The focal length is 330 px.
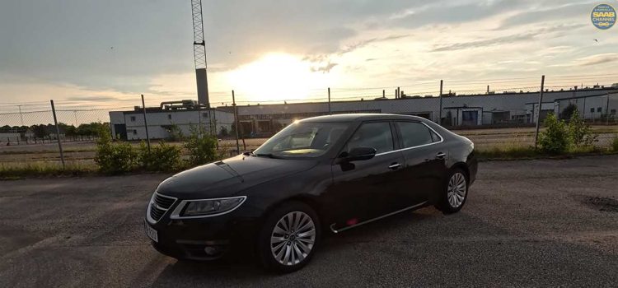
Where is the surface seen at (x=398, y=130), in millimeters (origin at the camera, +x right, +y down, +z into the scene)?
(1190, -181, 4426)

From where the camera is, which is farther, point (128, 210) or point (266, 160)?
point (128, 210)

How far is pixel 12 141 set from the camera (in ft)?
220

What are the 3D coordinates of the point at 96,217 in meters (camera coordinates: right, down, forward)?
(-3.52, 1.22, 5.52)

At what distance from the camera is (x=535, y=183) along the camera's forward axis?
6758 mm

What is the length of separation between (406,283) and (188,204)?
2109 mm

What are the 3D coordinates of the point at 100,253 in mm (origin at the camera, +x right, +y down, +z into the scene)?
(-2508, 1326, 4008)

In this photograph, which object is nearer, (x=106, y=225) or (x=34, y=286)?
(x=34, y=286)

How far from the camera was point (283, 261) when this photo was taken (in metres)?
3.22

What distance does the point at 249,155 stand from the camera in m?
4.38

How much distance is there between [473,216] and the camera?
4.74 metres

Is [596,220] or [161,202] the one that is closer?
[161,202]

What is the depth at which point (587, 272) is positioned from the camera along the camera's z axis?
3.05 metres

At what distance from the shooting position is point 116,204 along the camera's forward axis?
631 cm

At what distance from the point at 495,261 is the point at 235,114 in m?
8.57

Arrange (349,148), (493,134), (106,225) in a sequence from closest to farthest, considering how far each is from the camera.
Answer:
(349,148)
(106,225)
(493,134)

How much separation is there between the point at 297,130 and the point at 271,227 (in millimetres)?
1773

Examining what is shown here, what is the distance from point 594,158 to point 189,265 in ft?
36.5

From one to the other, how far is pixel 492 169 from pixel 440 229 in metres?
5.16

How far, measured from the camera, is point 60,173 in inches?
392

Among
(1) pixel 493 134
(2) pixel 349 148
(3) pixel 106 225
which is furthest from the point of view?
(1) pixel 493 134

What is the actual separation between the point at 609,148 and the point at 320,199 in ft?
37.8

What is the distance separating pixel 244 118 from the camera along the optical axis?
57312mm
